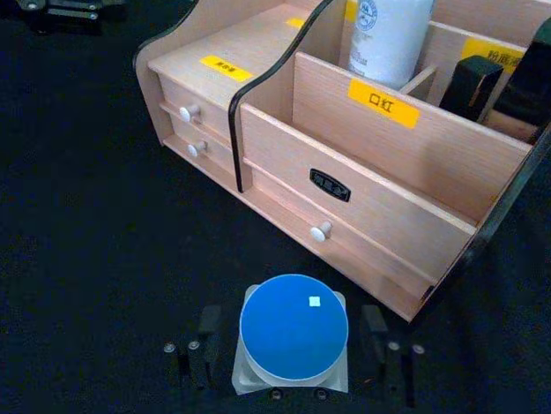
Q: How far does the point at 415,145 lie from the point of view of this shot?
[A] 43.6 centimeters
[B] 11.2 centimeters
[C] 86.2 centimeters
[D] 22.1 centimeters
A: D
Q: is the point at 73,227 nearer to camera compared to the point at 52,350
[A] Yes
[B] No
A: B
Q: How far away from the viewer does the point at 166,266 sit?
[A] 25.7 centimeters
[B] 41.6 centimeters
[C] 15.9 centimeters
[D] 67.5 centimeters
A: A
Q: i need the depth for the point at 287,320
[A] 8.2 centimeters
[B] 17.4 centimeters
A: B
